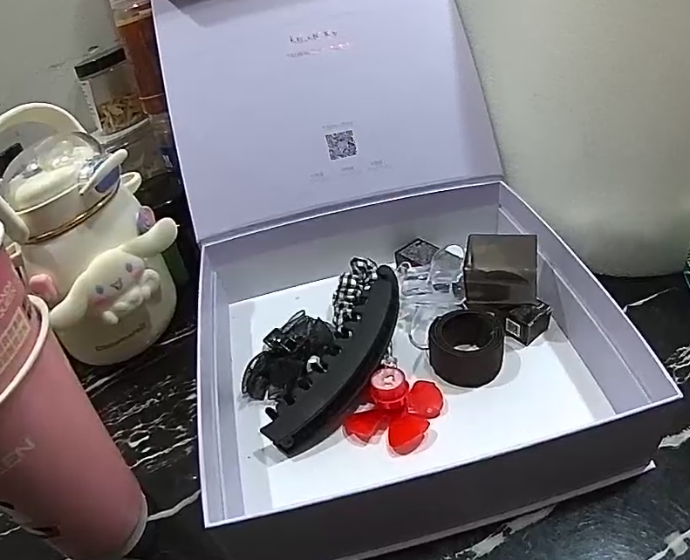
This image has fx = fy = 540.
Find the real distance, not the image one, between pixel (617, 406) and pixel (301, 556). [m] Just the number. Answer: 0.19
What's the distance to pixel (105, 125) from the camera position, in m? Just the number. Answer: 0.49
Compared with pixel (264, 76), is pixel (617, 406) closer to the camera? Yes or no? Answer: Yes
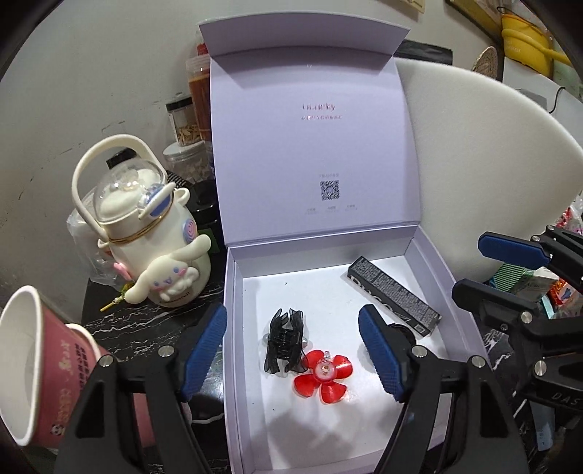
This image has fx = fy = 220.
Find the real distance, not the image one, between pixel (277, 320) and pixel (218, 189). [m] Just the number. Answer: 0.14
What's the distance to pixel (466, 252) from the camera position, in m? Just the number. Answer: 0.21
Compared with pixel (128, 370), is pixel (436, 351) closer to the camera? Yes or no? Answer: No
